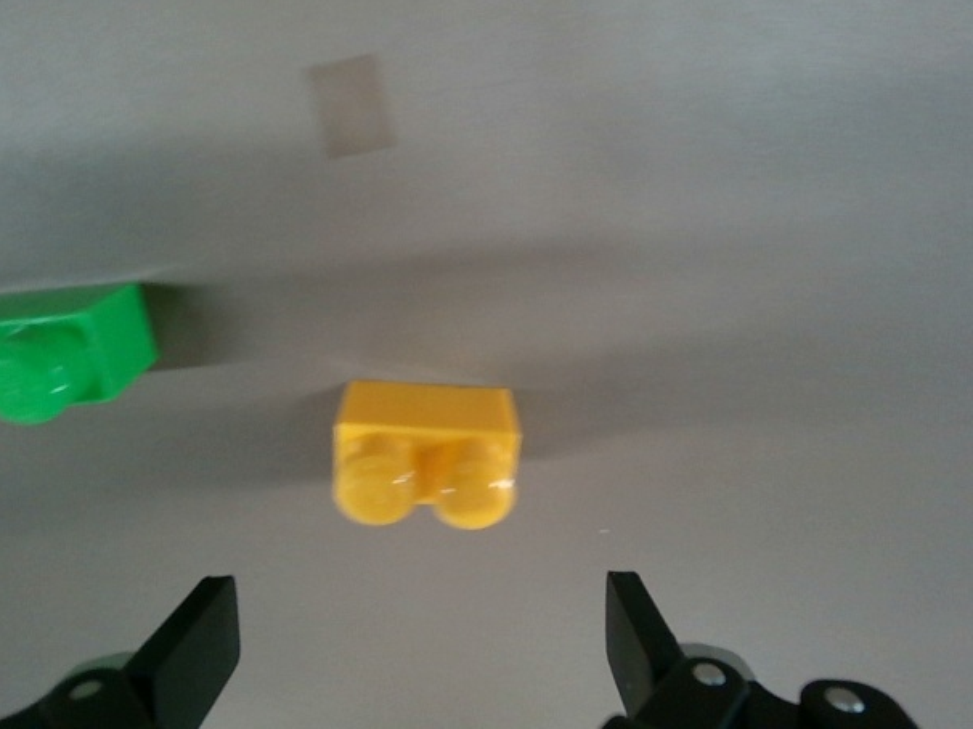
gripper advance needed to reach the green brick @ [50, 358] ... 22 millimeters.
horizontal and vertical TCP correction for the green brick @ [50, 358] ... 111 millimeters left; 58 millimeters up.
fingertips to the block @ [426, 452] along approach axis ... 54 millimeters.
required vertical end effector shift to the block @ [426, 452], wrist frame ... 22 millimeters up.
